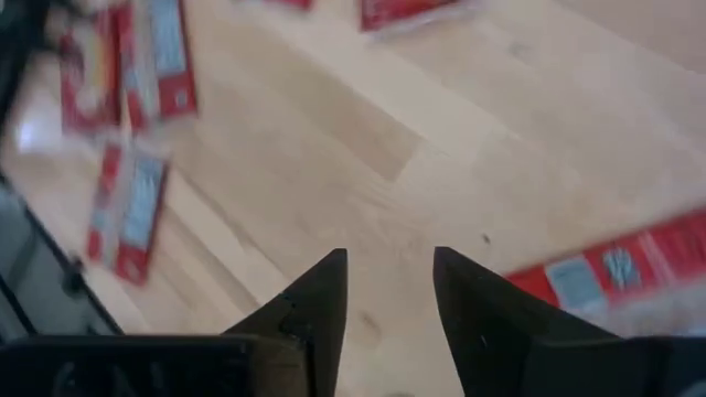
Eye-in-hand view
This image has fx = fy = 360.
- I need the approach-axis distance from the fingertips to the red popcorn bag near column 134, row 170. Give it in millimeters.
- Roughly 318 mm.
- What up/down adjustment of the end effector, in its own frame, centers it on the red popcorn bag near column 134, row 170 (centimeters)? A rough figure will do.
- 6 cm down.
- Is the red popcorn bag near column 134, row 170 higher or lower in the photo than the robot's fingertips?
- Higher.
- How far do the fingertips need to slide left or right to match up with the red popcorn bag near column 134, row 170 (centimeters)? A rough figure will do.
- 28 cm to the left.
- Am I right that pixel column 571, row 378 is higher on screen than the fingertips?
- No.
